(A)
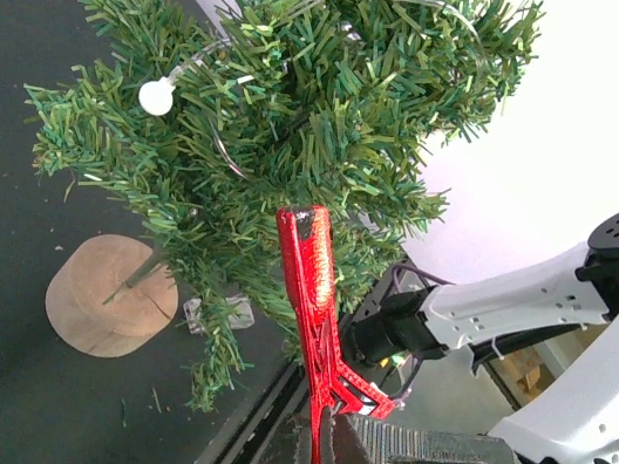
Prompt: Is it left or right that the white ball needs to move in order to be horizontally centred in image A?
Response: Right

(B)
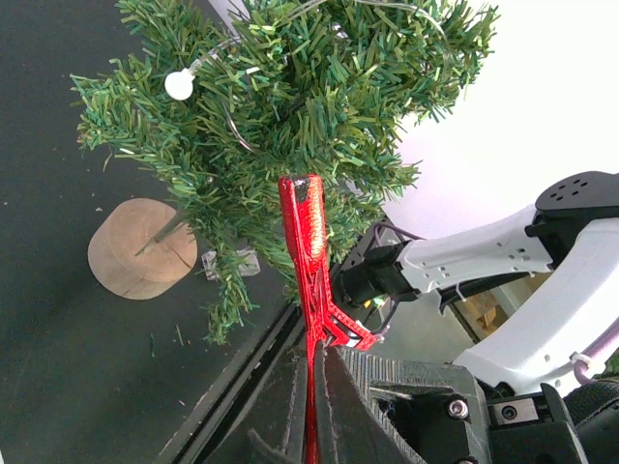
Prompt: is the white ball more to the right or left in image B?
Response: Left

